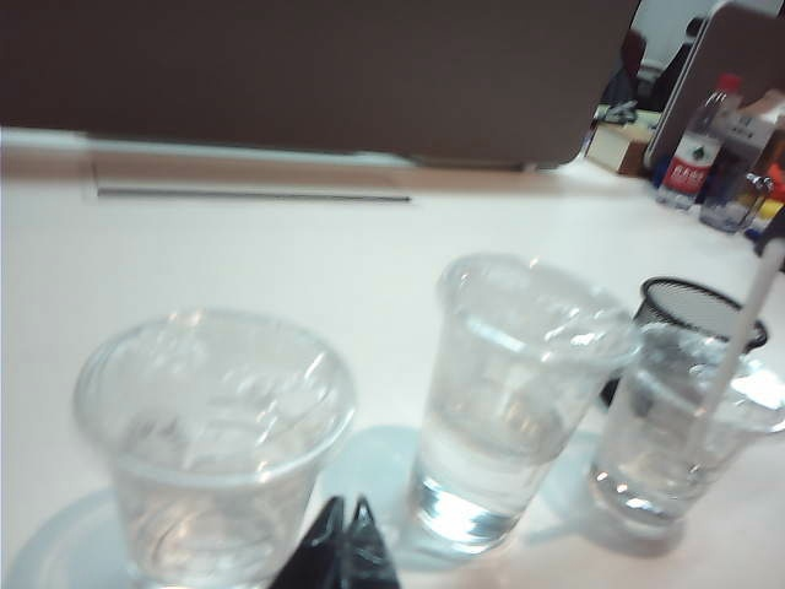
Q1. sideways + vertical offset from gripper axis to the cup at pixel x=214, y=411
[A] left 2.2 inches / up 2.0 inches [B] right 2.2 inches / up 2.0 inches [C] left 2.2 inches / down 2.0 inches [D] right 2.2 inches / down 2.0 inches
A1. C

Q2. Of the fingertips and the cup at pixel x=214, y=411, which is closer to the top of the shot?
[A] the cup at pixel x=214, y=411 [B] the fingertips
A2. A

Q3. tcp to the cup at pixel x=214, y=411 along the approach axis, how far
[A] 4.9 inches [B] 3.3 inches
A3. B

